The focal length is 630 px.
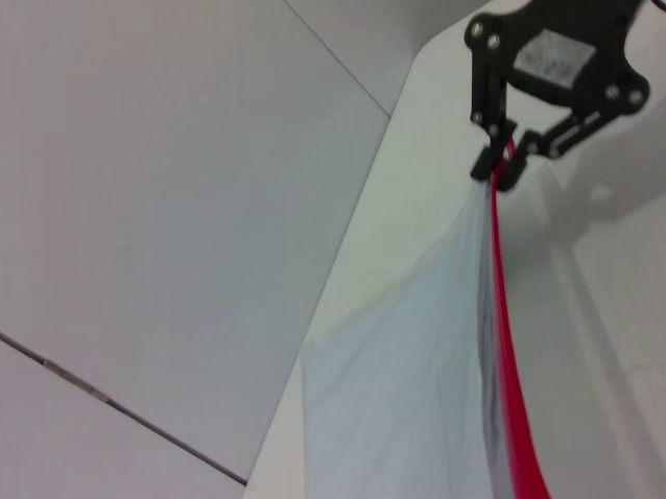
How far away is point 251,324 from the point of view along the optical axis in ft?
1.507

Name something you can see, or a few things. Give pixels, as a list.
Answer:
- zipper (510, 355)

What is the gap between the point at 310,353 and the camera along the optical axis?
46.6 centimetres

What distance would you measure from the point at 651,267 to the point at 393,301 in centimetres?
17.5

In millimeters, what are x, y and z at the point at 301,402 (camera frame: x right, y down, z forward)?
(-22, 105, 435)

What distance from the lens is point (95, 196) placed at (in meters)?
0.397

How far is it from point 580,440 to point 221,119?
0.334 meters

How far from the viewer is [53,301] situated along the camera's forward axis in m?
0.368

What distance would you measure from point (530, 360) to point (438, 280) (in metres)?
0.107

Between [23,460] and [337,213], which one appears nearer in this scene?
[23,460]

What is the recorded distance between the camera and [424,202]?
488 millimetres

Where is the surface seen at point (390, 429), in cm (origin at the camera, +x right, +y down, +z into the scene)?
(3.2, 9.9, 35.0)

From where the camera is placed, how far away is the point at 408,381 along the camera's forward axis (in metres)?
0.366

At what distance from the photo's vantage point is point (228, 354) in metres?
0.441

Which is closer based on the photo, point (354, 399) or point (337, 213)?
point (354, 399)

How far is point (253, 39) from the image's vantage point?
1.700 ft

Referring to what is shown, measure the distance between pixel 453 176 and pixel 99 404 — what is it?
0.952 ft
